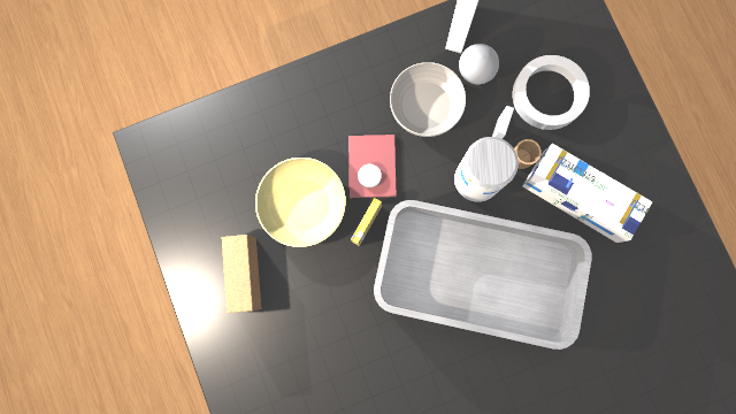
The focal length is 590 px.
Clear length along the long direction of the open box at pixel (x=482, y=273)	252 mm
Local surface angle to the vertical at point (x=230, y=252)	90 degrees
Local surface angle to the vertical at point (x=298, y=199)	90 degrees
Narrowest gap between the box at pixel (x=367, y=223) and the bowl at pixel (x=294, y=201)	25 mm
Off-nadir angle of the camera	8 degrees
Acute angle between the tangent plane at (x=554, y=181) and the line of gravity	90 degrees
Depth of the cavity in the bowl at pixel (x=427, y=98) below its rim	30 mm
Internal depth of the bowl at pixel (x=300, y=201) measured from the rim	30 mm
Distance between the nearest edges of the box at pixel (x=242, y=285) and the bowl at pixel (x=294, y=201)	20 mm
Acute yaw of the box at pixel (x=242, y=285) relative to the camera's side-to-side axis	84 degrees
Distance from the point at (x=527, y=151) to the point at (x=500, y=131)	81 mm
